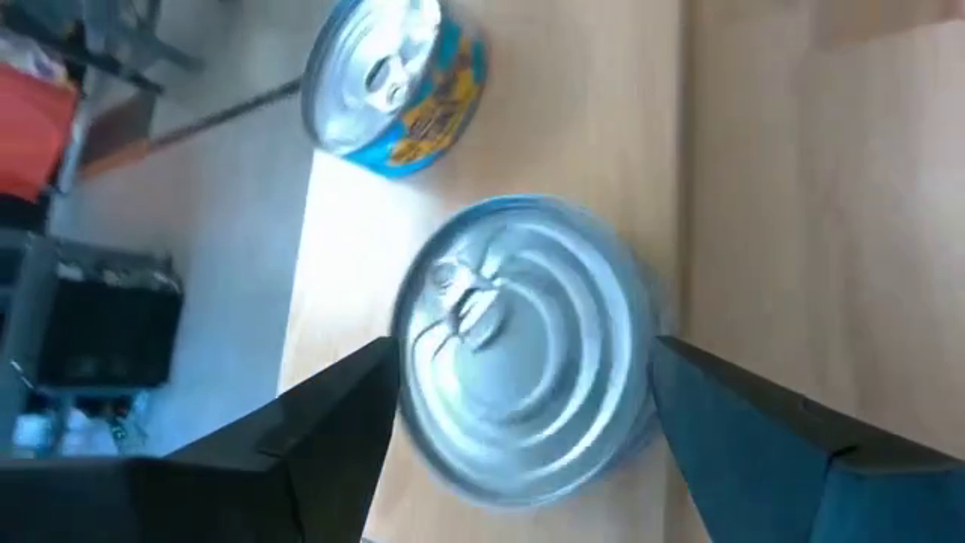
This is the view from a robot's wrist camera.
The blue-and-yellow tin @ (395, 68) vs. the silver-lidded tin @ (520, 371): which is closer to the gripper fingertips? The silver-lidded tin
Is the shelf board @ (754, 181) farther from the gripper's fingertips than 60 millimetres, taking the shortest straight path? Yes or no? Yes
